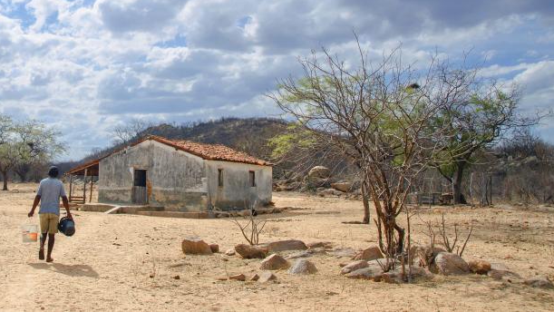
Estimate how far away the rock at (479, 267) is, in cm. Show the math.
Edges: (468, 267), (491, 267)
Physical span ≈ 36.2 cm
Span in pixels = 491 - 468 = 23 px
Focal length ≈ 560 px
Depth = focal length · physical span / span in pixels = 560 · 36.2 / 23 = 881.4 cm
